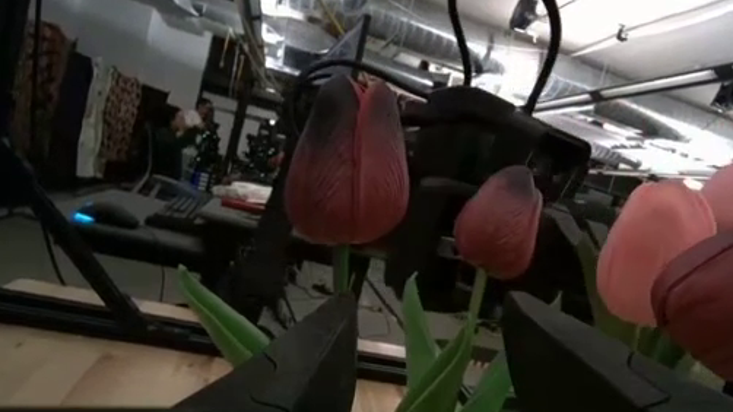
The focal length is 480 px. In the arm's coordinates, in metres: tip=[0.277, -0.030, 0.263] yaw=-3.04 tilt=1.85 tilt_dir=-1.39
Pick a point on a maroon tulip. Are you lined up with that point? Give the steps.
Maroon tulip: at (500, 215)
Spot straight below the gripper: below the picture
Offset right in the picture ≈ 0.031 m
Offset up in the picture ≈ 0.097 m
Picture right, in the arm's axes = (cos(yaw), sin(yaw)) = (cos(-3.04), sin(-3.04)) = (-0.995, -0.101)
Picture up, in the arm's axes = (-sin(yaw), cos(yaw)) = (0.101, -0.995)
Move = offset right × picture right + offset up × picture up = 0.031 × (-0.995, -0.101) + 0.097 × (0.101, -0.995) = (-0.021, -0.100) m
Target = tip + move = (0.277, -0.030) + (-0.021, -0.100) = (0.256, -0.130) m
Length of the move = √((-0.021)² + (-0.100)²) = 0.102 m
Lined up (within 0.02 m)? 0.102 ≥ 0.02, so no
